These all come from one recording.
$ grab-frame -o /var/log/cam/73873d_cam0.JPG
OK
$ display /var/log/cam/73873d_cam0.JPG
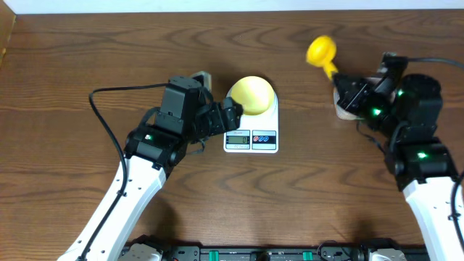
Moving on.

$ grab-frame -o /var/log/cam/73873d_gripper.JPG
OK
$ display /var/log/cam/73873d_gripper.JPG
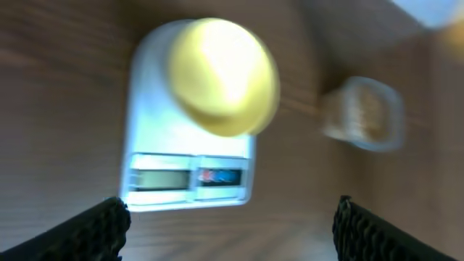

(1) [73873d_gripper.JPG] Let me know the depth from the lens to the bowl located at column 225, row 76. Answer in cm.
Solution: Approx. 28.4 centimetres
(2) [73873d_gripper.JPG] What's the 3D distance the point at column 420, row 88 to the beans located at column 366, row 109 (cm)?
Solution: Approx. 43.3 centimetres
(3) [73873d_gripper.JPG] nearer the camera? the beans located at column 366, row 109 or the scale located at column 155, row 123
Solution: The scale
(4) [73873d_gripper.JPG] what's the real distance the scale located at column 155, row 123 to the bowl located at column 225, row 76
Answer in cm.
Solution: Approx. 9.8 centimetres
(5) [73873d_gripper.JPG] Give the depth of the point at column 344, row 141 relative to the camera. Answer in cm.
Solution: Approx. 47.5 centimetres
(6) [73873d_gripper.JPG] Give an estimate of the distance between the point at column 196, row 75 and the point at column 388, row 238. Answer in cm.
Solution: Approx. 23.6 centimetres
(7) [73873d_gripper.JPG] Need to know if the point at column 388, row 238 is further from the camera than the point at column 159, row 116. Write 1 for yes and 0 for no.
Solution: 0
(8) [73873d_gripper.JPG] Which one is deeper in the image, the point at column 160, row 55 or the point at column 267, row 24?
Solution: The point at column 267, row 24
